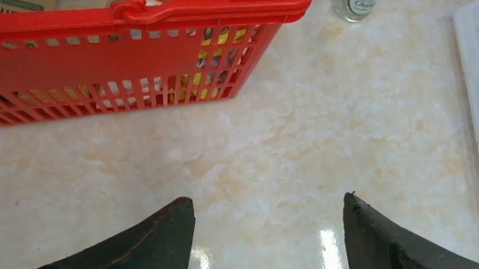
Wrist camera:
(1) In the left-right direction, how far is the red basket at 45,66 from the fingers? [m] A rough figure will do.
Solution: Should be 0.20 metres left.
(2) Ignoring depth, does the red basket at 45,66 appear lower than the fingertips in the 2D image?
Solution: No.
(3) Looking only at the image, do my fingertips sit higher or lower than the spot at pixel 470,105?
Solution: In the image, the fingertips appear lower than the spot at pixel 470,105.
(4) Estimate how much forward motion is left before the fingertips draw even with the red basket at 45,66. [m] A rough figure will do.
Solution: Something like 0.18 metres.
